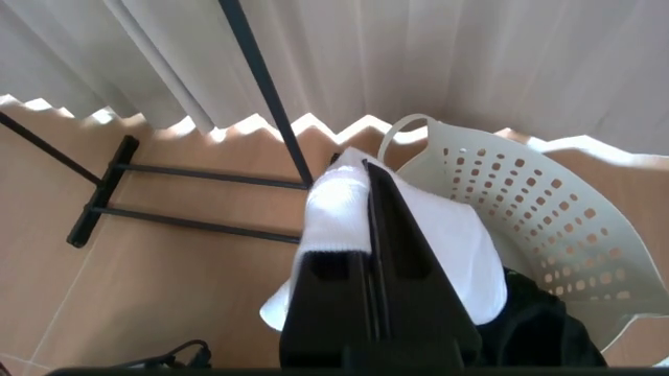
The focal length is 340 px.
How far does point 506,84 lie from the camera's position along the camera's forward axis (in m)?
0.783

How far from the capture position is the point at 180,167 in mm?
1137

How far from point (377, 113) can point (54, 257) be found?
3.590 ft

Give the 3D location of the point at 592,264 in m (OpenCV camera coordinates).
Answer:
(0.453, 0.132, 0.589)

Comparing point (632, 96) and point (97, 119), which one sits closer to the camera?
point (632, 96)

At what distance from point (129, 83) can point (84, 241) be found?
51.3cm

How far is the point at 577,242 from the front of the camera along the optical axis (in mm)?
619

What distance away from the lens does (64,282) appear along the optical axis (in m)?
1.003

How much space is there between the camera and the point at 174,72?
0.925 metres

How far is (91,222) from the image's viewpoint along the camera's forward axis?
3.510 feet

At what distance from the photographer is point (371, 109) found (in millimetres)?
1008

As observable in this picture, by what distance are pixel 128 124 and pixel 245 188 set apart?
59.2 centimetres

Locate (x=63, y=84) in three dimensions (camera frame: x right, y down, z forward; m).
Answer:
(-0.940, -0.368, 1.166)

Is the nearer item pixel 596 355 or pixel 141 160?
pixel 596 355

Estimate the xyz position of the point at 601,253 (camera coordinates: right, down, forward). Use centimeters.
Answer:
(45.1, 10.7, 56.5)

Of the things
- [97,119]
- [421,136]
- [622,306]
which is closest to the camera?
[622,306]

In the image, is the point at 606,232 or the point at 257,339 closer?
the point at 606,232

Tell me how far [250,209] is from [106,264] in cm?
46.3

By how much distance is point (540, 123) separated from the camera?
2.915ft

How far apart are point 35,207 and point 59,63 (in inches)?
19.64

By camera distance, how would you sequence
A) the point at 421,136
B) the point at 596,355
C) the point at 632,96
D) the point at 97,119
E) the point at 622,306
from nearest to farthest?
the point at 596,355 < the point at 622,306 < the point at 632,96 < the point at 421,136 < the point at 97,119

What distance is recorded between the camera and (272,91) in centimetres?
52.5

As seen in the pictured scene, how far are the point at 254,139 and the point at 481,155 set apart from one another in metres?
0.739
